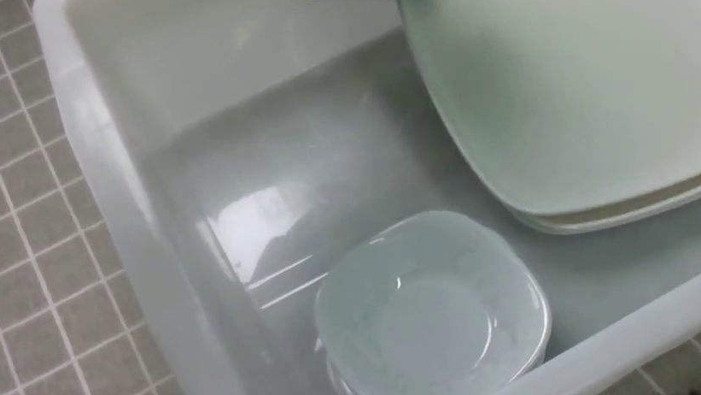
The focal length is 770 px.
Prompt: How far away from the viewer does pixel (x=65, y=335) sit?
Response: 54.3 cm

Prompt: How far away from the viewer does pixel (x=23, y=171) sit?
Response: 62.6 cm

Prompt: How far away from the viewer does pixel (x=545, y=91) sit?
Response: 56.8 cm

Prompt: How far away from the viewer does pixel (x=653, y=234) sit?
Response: 50.8 cm

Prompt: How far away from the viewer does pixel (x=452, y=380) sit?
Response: 44.7 cm

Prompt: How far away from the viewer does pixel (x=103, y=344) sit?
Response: 53.4 cm

